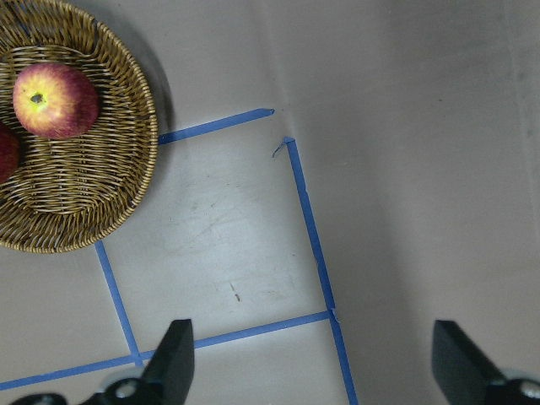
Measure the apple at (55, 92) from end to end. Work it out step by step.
Real span ≈ 6.8 cm
Opposite edges: (55, 62), (55, 138)
Apparent span = 138 − 62 = 76 px
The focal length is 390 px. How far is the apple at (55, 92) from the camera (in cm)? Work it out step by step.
Distance from the camera = focal length × real span ÷ apparent span = 390 × 6.8 ÷ 76 = 34.9 cm
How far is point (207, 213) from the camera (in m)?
0.429
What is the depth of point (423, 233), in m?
0.425
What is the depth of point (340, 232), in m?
0.428
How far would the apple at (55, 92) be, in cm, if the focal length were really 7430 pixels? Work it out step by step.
Distance from the camera = focal length × real span ÷ apparent span = 7430 × 6.8 ÷ 76 = 664.8 cm
